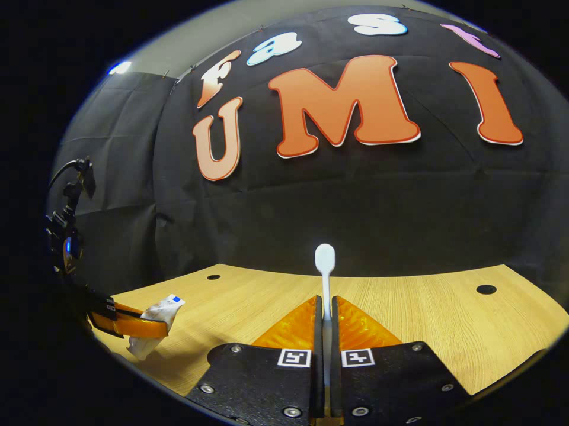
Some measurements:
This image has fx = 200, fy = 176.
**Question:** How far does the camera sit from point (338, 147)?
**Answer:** 41.6 cm

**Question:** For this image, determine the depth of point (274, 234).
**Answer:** 58.5 cm

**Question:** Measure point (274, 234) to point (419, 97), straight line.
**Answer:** 59.1 cm

